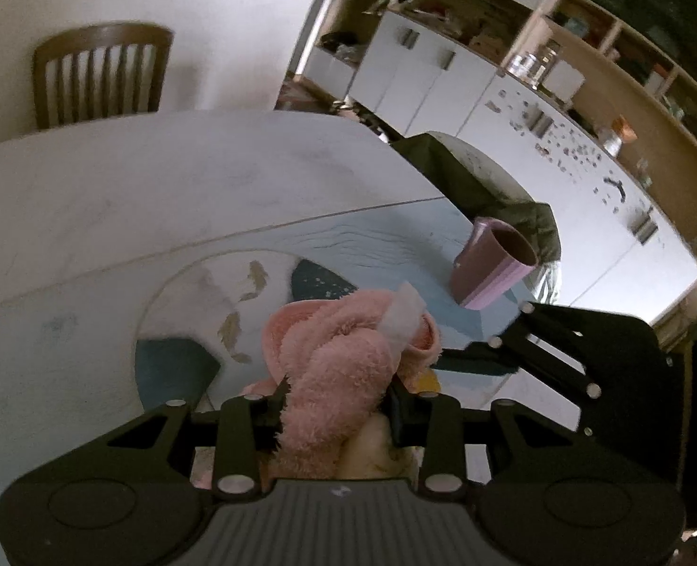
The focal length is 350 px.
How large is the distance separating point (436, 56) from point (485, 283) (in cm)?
218.7

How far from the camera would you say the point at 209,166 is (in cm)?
41.3

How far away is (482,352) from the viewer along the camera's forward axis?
17.6 centimetres

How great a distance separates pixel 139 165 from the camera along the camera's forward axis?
0.366 meters

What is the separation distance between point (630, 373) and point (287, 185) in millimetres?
424

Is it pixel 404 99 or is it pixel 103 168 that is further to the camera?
pixel 404 99

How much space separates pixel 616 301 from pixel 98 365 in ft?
7.143

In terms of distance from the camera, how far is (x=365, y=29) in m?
2.330

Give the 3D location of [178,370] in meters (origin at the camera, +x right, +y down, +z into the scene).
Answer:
(-0.130, 0.066, 0.242)

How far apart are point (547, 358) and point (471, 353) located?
43 millimetres

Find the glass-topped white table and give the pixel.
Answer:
[107,208]

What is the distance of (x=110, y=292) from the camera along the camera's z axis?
0.254 m

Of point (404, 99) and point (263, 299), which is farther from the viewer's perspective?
point (404, 99)

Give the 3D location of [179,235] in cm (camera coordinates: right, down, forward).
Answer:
(-17.0, -4.9, 32.5)

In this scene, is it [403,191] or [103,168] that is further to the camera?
[403,191]

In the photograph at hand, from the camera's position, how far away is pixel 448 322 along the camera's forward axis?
39.8 centimetres

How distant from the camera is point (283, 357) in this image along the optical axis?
0.414 feet

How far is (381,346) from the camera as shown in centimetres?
11.7
